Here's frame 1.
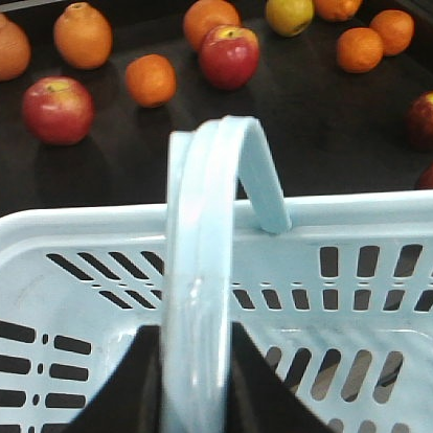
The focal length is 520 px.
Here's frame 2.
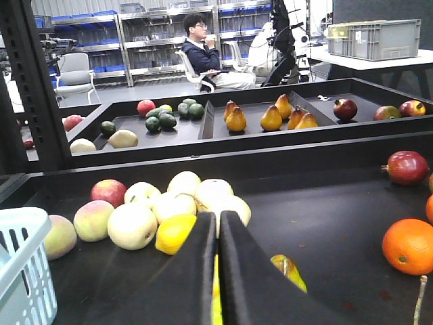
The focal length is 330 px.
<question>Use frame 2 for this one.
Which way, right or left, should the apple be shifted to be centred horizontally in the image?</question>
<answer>left</answer>
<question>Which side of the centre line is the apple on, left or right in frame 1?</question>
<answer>left</answer>
